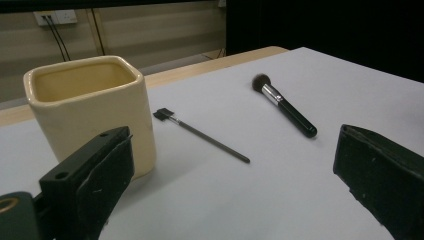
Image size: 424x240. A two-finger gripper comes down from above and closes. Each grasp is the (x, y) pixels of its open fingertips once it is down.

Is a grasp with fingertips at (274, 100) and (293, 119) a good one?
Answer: No

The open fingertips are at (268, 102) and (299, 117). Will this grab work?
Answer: No

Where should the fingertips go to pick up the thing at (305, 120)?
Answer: [[270, 114], [296, 105]]

